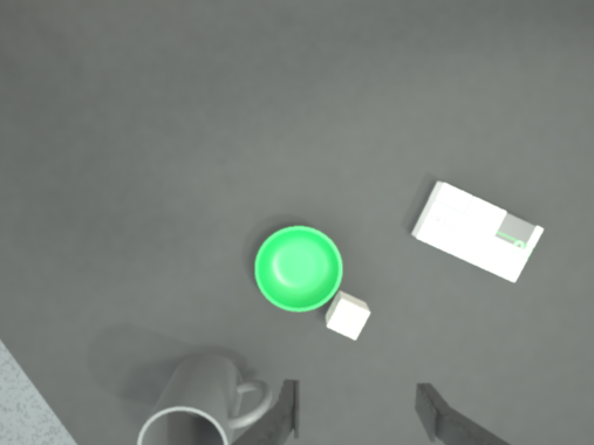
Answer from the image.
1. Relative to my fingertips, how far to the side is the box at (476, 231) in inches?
Around 5.8 inches right.
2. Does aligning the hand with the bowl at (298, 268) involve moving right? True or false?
false
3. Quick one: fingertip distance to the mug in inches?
The fingertips are 14.1 inches from the mug.
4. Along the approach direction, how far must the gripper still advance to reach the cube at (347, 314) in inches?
11.0 inches forward.
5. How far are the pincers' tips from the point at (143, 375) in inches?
roughly 15.3 inches
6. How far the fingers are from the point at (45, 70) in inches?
17.2 inches from the fingertips.
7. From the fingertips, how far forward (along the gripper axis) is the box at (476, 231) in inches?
11.3 inches from the fingertips.
